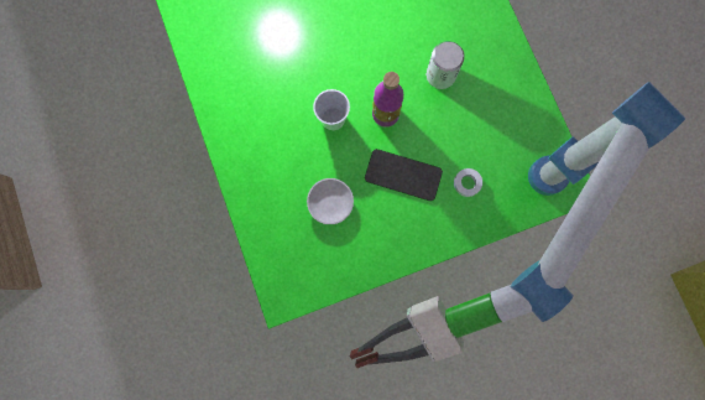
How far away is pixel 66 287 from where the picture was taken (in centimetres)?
229.0

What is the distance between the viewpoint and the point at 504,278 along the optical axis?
7.504ft

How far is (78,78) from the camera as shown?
2.403 metres

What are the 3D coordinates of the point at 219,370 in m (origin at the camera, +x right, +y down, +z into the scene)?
(-0.456, 0.584, 2.246)

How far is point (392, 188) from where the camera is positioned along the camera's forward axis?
1381 mm

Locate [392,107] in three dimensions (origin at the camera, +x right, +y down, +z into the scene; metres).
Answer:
(0.080, -0.183, 1.268)

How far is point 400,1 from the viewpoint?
4.764ft

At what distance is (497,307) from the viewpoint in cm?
97.5

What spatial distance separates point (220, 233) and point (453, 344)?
144.6 centimetres

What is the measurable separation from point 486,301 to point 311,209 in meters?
0.493

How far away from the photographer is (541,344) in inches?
88.72

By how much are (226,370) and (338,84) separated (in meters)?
1.241

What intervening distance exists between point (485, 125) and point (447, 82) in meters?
0.130

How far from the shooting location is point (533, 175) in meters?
1.357

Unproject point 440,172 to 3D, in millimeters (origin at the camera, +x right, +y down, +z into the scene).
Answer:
(190, -59, 1385)

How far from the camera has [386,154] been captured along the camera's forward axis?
1392mm
